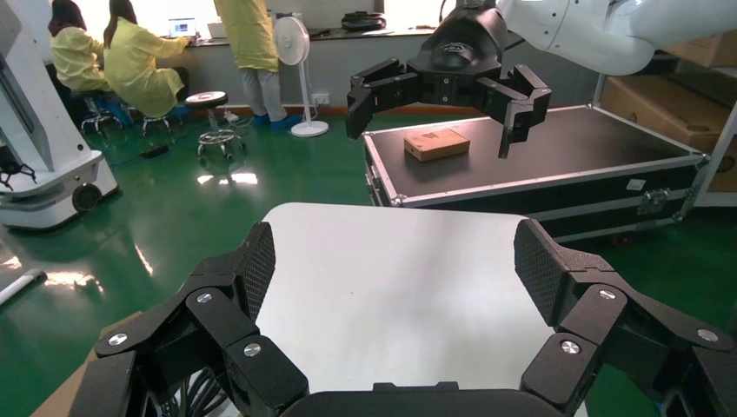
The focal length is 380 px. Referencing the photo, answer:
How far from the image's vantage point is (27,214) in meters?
2.119

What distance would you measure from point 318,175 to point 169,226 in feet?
3.406

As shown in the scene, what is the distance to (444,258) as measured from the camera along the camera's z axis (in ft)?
2.184

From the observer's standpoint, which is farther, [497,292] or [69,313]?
[69,313]

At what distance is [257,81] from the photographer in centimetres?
337.2

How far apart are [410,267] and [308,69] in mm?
3252

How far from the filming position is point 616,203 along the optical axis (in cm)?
152.5

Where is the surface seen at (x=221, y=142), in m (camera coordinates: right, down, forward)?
(-1.189, -0.564, 3.024)

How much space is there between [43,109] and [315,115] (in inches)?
79.70

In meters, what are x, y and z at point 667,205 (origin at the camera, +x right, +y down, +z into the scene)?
(1.258, -0.033, 1.584)

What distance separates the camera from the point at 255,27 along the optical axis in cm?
311.2

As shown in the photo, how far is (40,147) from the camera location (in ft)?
7.096

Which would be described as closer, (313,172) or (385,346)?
(385,346)

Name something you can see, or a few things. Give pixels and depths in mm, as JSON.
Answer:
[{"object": "black flight case", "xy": [539, 165], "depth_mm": 1517}]

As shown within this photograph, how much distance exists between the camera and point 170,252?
202.8 cm

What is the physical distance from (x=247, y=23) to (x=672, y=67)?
3162 millimetres

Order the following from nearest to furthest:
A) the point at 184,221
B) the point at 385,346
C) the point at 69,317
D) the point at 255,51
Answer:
the point at 385,346
the point at 69,317
the point at 184,221
the point at 255,51

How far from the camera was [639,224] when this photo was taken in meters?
1.625
